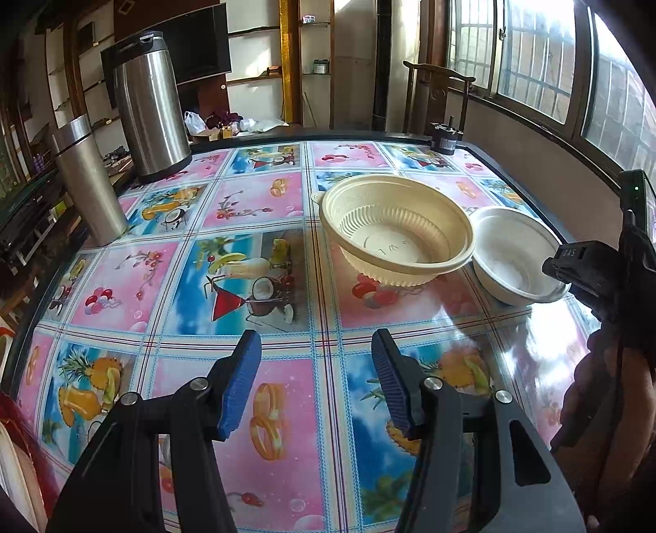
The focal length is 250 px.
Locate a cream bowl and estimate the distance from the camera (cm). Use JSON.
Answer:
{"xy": [395, 227], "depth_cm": 25.7}

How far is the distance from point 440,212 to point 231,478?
291 mm

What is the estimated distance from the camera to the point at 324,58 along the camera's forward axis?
1.55 meters

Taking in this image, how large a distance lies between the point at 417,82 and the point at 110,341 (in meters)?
1.93

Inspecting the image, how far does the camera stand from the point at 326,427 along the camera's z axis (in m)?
0.14

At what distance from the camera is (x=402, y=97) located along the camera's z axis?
1.47 metres

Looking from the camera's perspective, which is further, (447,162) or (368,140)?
(368,140)

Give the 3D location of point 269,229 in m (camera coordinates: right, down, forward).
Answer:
(-0.050, -0.044, 0.274)

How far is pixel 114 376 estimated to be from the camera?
152 mm

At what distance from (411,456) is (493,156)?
1514mm

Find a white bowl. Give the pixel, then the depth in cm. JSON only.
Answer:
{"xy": [512, 256], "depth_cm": 22.2}

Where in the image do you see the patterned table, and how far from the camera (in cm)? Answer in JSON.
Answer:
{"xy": [253, 262], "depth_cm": 24.0}

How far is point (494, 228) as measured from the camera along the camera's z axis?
228mm

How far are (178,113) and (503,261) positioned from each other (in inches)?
22.58

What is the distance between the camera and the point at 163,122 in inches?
13.74

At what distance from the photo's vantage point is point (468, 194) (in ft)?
1.10

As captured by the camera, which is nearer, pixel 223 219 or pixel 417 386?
pixel 417 386

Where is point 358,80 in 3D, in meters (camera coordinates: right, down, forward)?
(0.383, -1.638, 1.725)

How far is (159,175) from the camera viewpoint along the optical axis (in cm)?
39.7

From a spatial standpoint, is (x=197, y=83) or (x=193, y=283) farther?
(x=197, y=83)
